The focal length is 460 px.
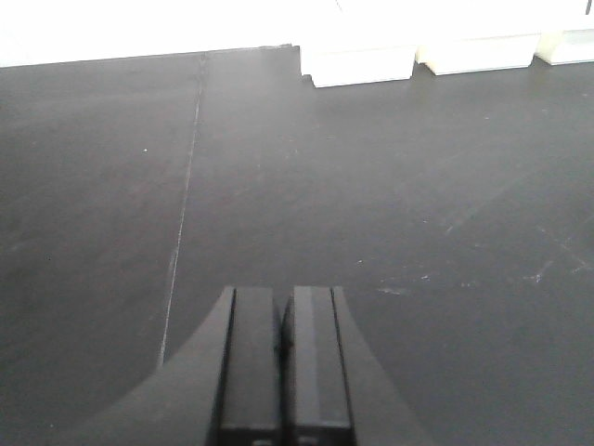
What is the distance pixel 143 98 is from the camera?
604mm

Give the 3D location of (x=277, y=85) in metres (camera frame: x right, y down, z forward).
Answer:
(-0.011, -0.157, 0.613)

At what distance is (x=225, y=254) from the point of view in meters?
0.340

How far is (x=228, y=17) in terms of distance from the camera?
2.499 ft

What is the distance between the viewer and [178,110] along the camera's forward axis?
56.7 centimetres

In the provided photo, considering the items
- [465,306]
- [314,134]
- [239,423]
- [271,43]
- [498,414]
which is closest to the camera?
[239,423]

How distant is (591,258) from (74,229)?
15.17 inches

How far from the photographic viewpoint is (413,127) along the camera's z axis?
0.485 m

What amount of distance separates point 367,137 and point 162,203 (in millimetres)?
216

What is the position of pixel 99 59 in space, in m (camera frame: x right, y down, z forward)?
(-0.303, -0.233, 0.750)

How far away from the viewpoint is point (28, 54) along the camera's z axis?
2.409 feet

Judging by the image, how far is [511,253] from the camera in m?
0.322

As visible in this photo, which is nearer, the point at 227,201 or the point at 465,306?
the point at 465,306

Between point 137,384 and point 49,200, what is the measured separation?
22.6cm

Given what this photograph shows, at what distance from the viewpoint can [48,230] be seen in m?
0.376

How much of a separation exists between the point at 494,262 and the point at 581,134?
0.762 feet

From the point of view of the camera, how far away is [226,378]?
3.19 inches

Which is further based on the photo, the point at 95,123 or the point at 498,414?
the point at 95,123

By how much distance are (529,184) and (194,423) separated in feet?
1.299

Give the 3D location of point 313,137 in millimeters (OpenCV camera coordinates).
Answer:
(28, -68, 483)

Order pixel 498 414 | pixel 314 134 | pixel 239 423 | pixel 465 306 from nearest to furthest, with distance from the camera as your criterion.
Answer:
1. pixel 239 423
2. pixel 498 414
3. pixel 465 306
4. pixel 314 134

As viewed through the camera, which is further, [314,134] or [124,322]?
[314,134]

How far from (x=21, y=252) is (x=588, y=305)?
1.295ft
